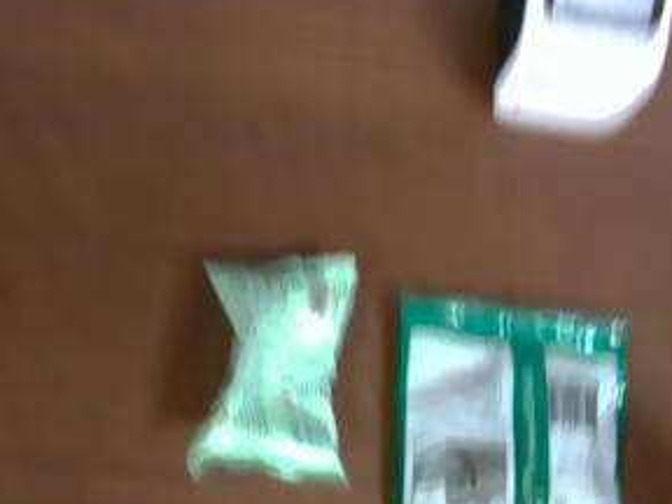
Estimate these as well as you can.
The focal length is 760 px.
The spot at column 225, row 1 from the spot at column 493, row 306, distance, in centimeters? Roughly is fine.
26 cm

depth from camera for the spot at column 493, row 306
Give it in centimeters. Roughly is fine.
47 cm

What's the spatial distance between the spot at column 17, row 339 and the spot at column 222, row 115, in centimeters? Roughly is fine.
18 cm

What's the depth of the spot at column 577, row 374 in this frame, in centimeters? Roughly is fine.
45 cm

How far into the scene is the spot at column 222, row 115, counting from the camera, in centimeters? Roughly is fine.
47 cm

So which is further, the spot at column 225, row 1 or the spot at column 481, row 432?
the spot at column 225, row 1

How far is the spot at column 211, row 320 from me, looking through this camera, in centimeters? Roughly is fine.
43 cm

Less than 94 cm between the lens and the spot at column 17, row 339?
yes

